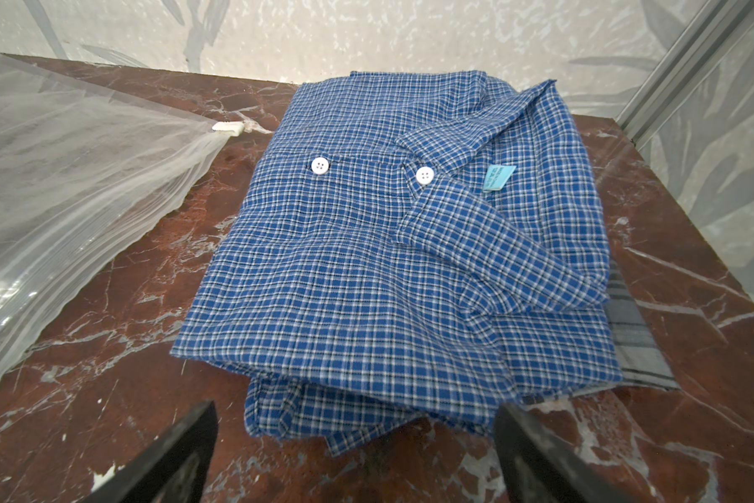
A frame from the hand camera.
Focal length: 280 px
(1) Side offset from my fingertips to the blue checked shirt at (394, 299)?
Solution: Right 1.9 cm.
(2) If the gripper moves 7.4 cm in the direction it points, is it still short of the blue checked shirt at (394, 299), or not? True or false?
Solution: False.
